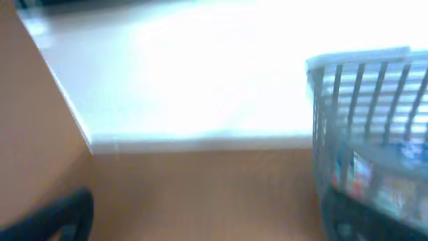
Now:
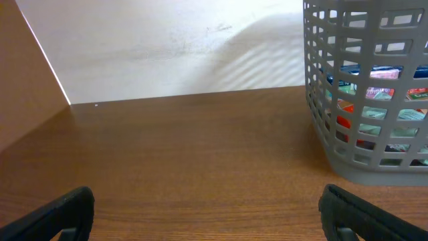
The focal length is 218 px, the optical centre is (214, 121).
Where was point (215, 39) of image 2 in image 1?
[230, 106]
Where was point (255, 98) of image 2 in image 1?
[266, 161]
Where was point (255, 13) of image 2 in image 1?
[268, 87]
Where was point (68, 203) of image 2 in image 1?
on the gripper
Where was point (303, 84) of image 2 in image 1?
[311, 144]
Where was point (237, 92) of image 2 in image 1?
[250, 150]
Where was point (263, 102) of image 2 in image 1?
[274, 166]
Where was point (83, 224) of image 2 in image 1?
on the gripper
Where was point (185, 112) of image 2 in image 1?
[203, 174]
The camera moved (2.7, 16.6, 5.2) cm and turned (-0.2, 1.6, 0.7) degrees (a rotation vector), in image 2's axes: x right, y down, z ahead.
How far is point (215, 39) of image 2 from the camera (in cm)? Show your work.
In image 1: (230, 106)
Lens distortion: small
With the camera's turn undone = (230, 106) rotated by (0.2, -1.6, -0.7) degrees = (224, 105)
Shift in y = 105 − 39 = 66 px
Pixels from centre = 105 − 121 = -16 px
Depth = (focal length × move down − pixels from centre × move ahead) / shift = (218 × 16.6 − (-16) × 5.2) / 66 = (3618.8 − (-83.2)) / 66 = 3702 / 66 = 56.1 cm
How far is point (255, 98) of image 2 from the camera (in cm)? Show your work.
In image 1: (266, 161)
Lens distortion: small
With the camera's turn undone = (266, 161) rotated by (0.2, -1.6, -0.7) degrees = (260, 159)
Shift in y = 159 − 98 = 61 px
Pixels from centre = 159 − 121 = 38 px
Depth = (focal length × move down − pixels from centre × move ahead) / shift = (218 × 16.6 − 38 × 5.2) / 61 = (3618.8 − 197.6) / 61 = 3421.2 / 61 = 56.1 cm
